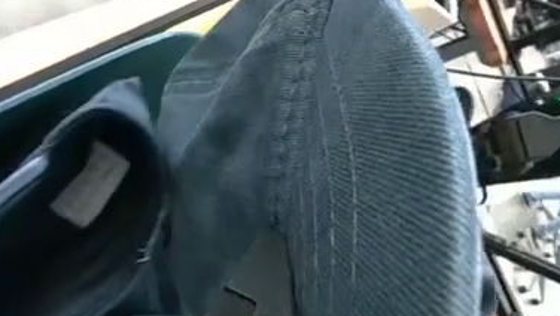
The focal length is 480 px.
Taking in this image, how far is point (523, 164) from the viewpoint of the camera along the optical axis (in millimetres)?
695

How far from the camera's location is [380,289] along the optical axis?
6.7cm

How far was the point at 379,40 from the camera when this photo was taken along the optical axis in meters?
0.085

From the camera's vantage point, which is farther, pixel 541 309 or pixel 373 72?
pixel 541 309

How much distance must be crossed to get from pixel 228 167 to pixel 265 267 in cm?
4.6

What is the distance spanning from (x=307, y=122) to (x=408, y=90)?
1.00 inches

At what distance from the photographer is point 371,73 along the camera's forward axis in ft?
0.274

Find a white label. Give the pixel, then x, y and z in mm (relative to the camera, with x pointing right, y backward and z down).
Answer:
[91, 185], at (-63, -162, 9)

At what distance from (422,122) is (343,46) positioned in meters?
0.027

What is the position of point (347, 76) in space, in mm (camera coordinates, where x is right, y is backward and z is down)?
(12, -88, -15)

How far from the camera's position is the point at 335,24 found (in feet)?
0.320

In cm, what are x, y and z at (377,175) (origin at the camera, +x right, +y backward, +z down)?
(1.5, -7.5, 0.3)

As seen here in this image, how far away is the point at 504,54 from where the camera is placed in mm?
1672

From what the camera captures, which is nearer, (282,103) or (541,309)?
(282,103)

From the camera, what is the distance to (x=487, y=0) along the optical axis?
5.606 ft

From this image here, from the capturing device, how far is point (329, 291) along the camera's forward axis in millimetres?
73

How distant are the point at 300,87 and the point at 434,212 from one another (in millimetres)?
46

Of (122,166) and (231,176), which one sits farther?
(122,166)
